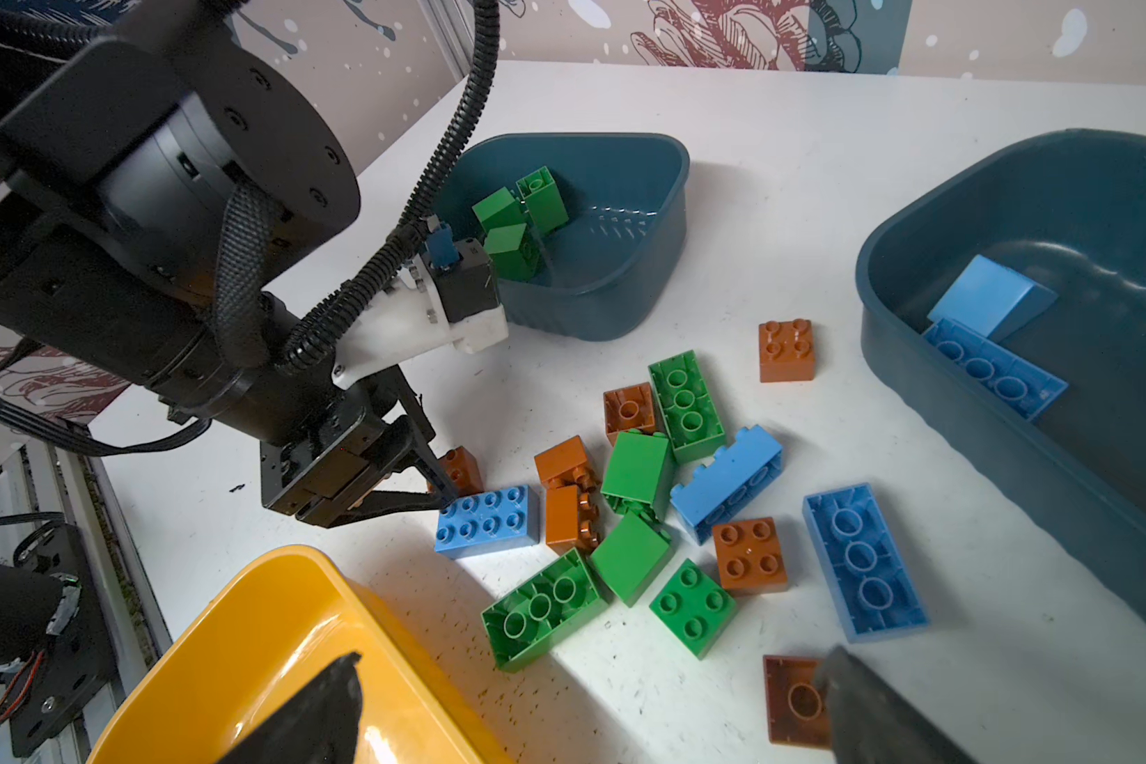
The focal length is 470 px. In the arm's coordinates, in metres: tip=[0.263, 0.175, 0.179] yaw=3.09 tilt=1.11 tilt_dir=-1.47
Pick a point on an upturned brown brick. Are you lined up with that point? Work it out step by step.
Upturned brown brick: at (793, 698)
Where the gripper would land if it went straight down: (694, 727)
Offset right in the image ≈ 0.047 m
Offset up in the image ≈ 0.007 m
Image right, in the arm's axes = (cos(yaw), sin(yaw)) = (cos(3.09), sin(3.09)) = (-0.999, 0.052)
Image up, in the arm's axes = (-sin(yaw), cos(yaw)) = (-0.052, -0.999)
Move = offset right × image right + offset up × image up = 0.047 × (-0.999, 0.052) + 0.007 × (-0.052, -0.999) = (-0.047, -0.005) m
New position = tip + move = (0.263, 0.175) + (-0.047, -0.005) = (0.216, 0.170) m
Length of the move = √((-0.047)² + (-0.005)²) = 0.047 m
Lined up (within 0.02 m)? 0.047 ≥ 0.02, so no
